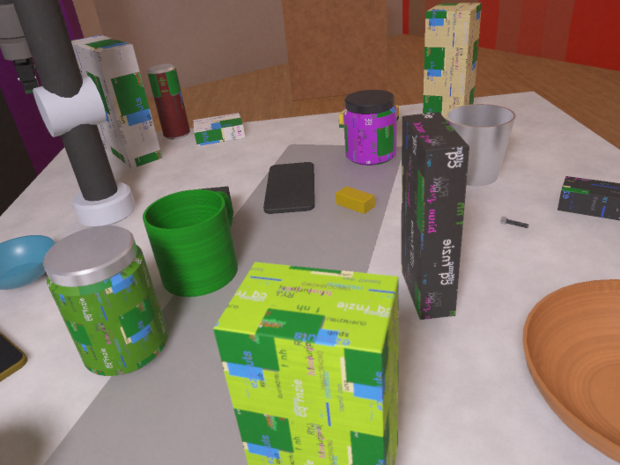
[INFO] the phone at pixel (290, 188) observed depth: 29.2 in
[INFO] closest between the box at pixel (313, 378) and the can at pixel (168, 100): The box
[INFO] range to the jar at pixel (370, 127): 30.0 in
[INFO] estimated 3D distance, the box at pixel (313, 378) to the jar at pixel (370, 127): 21.7 in
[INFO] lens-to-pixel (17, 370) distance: 19.2 in
